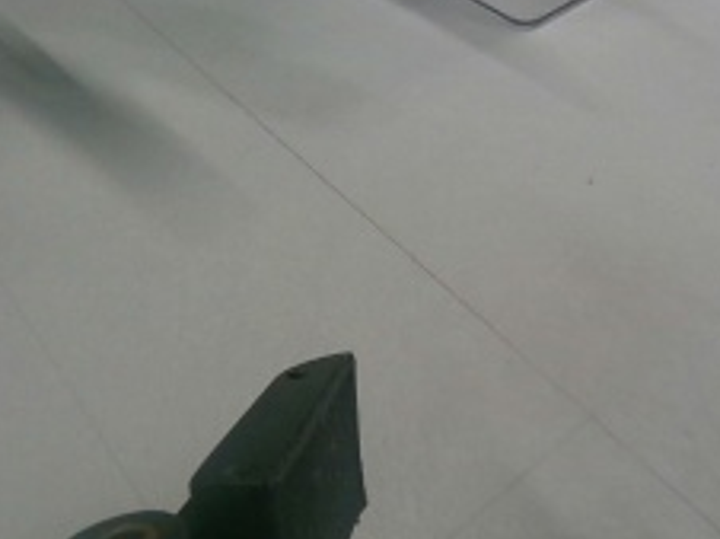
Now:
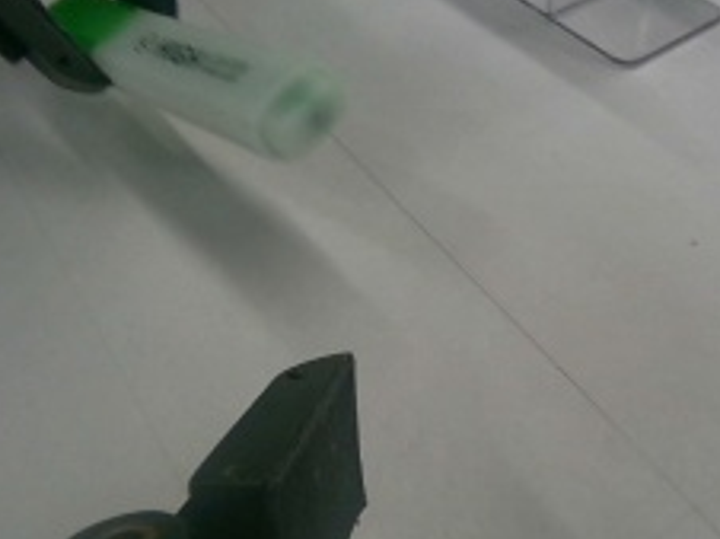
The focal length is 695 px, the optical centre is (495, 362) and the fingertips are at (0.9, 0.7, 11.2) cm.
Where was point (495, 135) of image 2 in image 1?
[401, 97]
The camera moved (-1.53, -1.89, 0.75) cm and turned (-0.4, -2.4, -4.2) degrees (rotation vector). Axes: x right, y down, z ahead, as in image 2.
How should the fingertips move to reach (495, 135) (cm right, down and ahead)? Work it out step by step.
Match in image 1: (401, 97)
Lens distortion: small
Without the rotation = (401, 97) rotated by (0.4, 2.4, 4.2) degrees = (450, 87)
Shift in y = 87 - 135 = -48 px
Pixels from centre = 87 - 362 = -275 px
Depth = (focal length * move down - pixels from centre * move ahead) / shift = (695 * (-1.89) - (-275) * 0.75) / (-48) = (-1313.55 - (-206.25)) / (-48) = -1107.3 / (-48) = 23.1 cm
Right of the camera = (x - centre x) * depth / focal length = (495 - 495) * 23.1 / 695 = 0.0 cm
Down from the camera = (y - centre y) * depth / focal length = (135 - 362) * 23.1 / 695 = -7.5 cm
From the fingertips = (right, down, depth) - fingertips = (0.0, -7.5, 23.1) - (0.9, 0.7, 11.2) = (-0.9, -8.2, 11.9) cm
Is that point where the fingertips would close? no
